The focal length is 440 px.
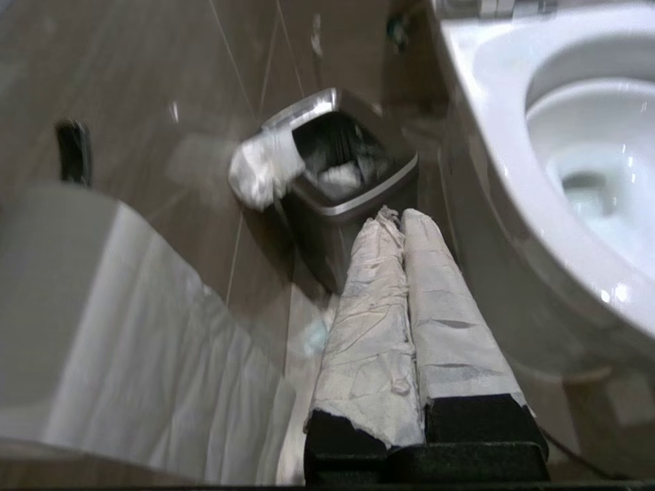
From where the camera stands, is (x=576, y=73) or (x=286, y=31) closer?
(x=576, y=73)

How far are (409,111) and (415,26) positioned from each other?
235 mm

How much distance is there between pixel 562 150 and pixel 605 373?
14.67 inches

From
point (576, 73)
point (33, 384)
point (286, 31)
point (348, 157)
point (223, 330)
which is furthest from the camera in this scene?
point (286, 31)

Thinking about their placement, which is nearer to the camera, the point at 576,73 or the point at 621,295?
the point at 621,295

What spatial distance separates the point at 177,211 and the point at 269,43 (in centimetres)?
50.7

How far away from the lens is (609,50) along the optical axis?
0.522m

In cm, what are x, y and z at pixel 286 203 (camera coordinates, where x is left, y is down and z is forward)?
(6.1, -6.3, 67.6)

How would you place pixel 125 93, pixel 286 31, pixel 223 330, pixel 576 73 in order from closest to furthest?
pixel 223 330 < pixel 125 93 < pixel 576 73 < pixel 286 31

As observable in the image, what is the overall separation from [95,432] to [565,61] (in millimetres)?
597

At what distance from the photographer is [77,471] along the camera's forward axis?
0.981 feet

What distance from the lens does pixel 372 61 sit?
1035 mm

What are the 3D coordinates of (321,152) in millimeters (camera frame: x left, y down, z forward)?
(8, -160, 763)

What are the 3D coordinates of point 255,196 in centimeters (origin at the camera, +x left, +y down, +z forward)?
(9.7, -6.6, 61.2)

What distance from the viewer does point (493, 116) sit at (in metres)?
0.470

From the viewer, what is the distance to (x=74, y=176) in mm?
211

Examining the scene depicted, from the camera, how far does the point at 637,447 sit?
61.9 centimetres

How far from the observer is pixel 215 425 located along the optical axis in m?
0.287

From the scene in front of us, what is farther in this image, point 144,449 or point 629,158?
point 629,158

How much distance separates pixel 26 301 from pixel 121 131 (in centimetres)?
22.8

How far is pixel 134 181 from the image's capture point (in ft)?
1.249

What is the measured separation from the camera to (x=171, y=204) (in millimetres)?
444

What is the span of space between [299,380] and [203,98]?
48.9cm
